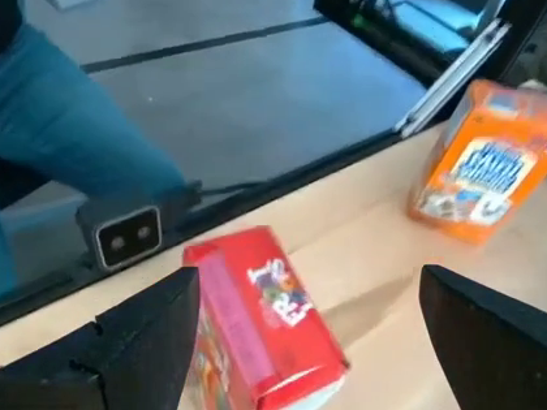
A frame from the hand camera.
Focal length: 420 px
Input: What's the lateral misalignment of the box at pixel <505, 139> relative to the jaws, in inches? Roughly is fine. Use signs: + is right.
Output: +6
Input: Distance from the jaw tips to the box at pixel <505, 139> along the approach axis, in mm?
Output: 207
